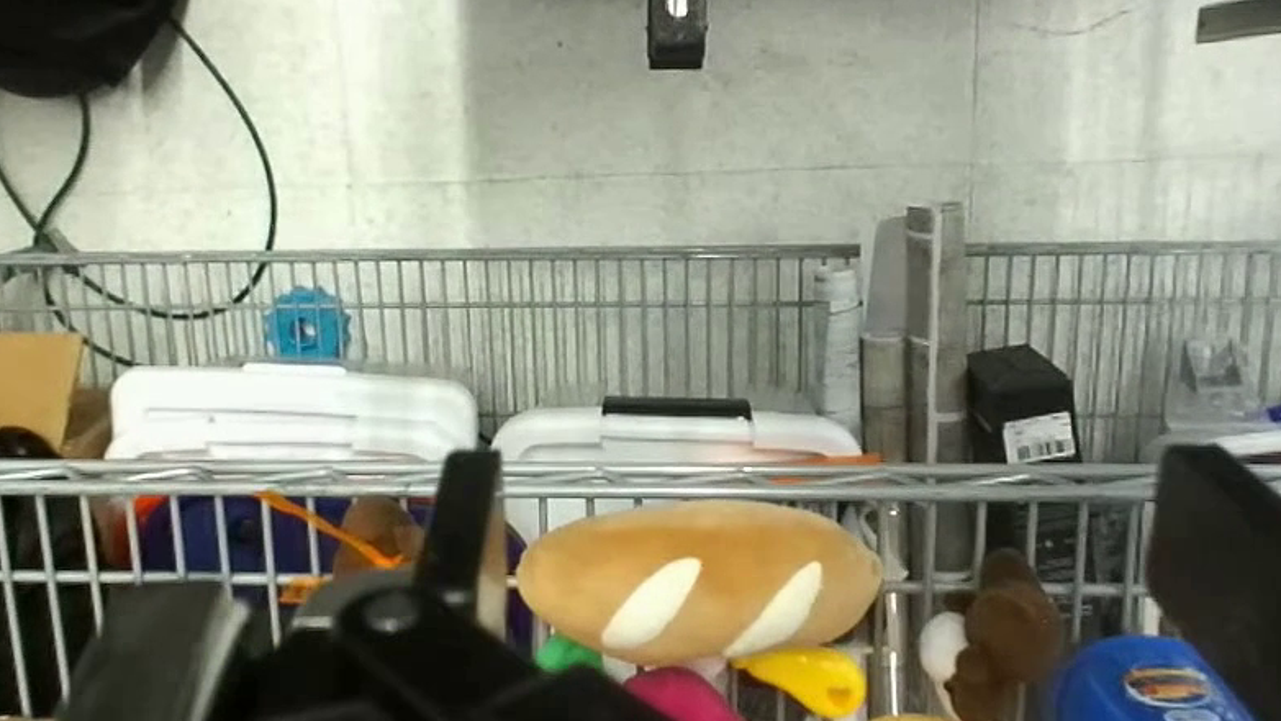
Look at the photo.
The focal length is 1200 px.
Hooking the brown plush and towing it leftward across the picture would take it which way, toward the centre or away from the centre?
toward the centre
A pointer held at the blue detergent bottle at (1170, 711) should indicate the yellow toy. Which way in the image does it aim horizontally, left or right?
left
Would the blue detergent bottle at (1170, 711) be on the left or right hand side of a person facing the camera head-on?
left
